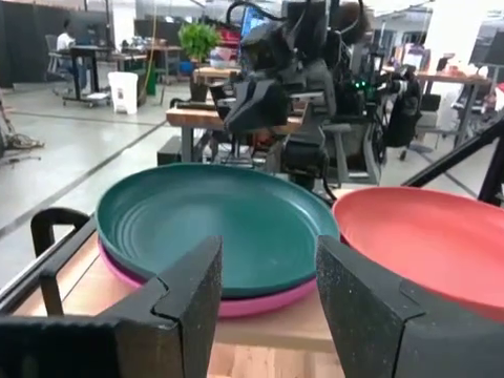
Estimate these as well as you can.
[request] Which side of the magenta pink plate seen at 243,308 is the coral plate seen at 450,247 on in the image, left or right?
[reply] right
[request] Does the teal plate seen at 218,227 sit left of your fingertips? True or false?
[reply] true
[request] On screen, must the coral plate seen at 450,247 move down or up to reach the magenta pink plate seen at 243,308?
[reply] down
